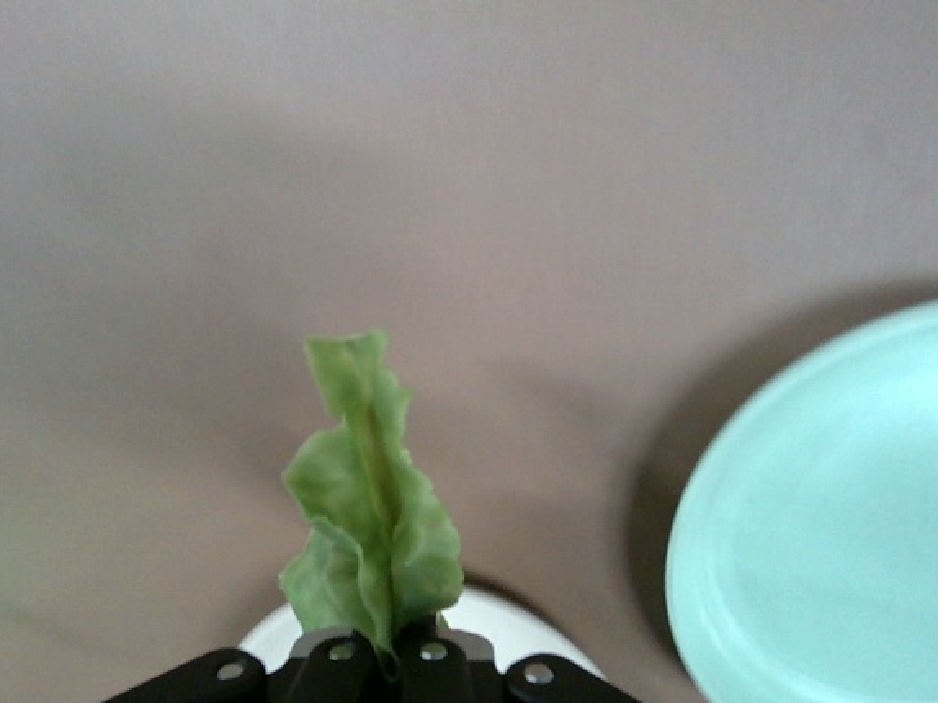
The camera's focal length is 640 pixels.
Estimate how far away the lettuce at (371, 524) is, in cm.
13.6
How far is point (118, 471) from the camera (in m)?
0.290
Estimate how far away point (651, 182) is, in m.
0.216
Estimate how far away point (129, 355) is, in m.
0.270
